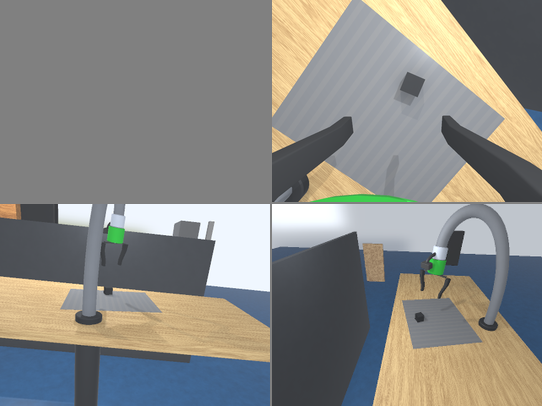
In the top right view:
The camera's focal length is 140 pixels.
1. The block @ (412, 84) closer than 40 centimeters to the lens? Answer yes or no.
Yes
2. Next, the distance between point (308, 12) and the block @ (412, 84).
24.7 centimeters
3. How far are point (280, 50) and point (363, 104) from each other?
19.5 centimeters
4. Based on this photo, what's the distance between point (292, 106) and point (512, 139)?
49.0 centimeters
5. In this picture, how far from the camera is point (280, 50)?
27.2 centimeters
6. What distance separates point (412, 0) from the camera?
26.6 centimeters
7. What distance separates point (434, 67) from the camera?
28.4 centimeters
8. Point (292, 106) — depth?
28.7 centimeters
